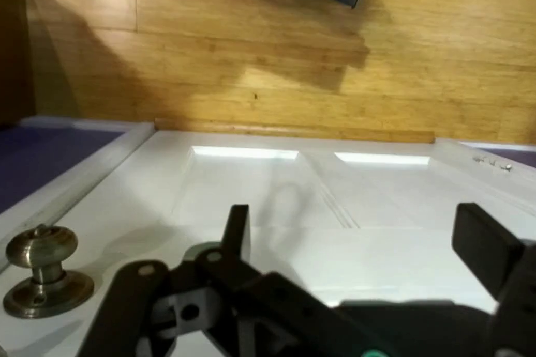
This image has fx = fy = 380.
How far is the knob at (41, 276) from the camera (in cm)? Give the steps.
Physical span ≈ 7.5 cm
Endpoints: (24, 231), (56, 314)
Span in the image = √((56 − 24)² + (314 − 231)²) = 89 px
Depth = focal length × physical span / span in the image = 380 × 7.5 / 89 = 32.0 cm
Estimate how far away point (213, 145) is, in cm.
101.8
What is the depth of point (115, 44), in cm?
111.6
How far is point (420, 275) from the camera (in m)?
0.419
